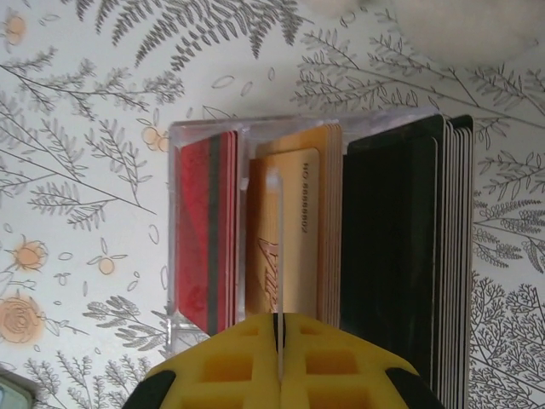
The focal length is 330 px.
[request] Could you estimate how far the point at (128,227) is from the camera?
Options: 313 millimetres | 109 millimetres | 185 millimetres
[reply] 185 millimetres
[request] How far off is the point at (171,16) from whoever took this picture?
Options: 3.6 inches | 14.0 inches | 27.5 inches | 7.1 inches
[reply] 7.1 inches
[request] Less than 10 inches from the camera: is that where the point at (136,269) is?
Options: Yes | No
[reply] Yes
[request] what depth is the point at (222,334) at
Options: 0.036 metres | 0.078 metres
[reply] 0.078 metres
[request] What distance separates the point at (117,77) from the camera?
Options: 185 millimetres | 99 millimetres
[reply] 185 millimetres
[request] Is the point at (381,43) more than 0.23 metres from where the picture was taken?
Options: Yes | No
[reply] No
